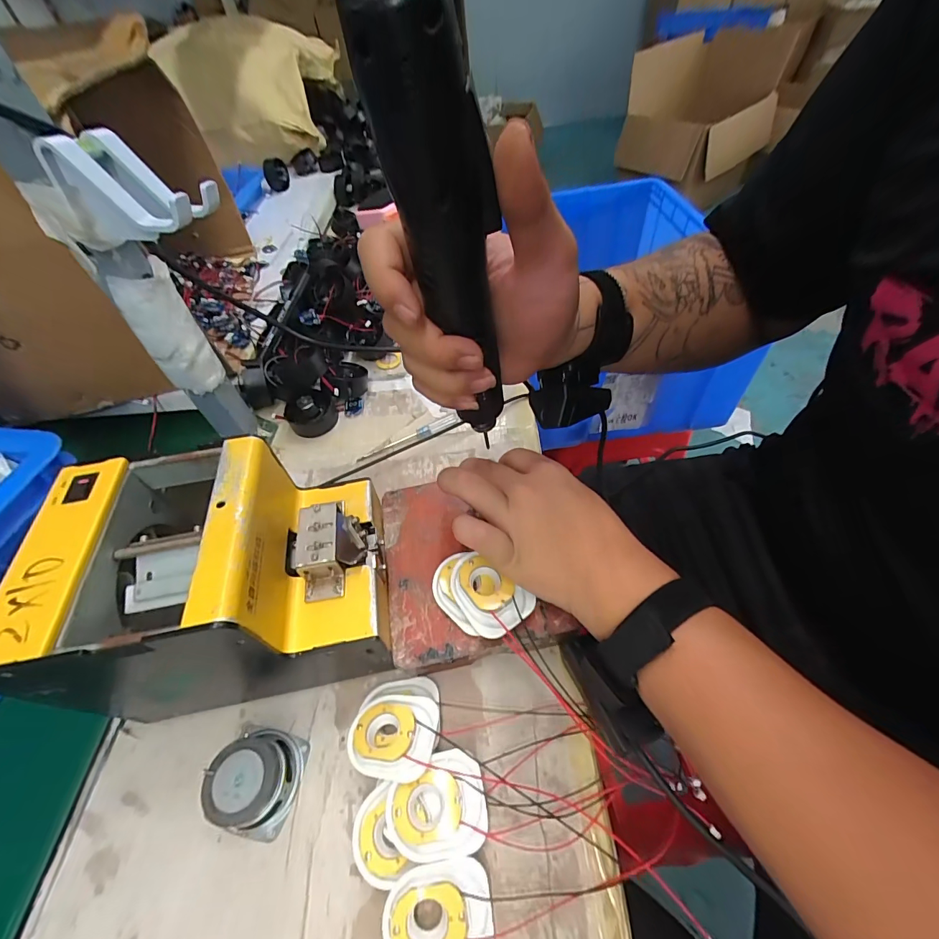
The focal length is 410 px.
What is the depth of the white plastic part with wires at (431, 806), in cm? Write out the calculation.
Opposite edges: (436, 752), (436, 861)
Actual size: about 6.5 cm
Apparent size = 861 - 752 = 109 px
Distance from the camera = focal length * actual size / apparent size = 410 * 6.5 / 109 = 24.4 cm
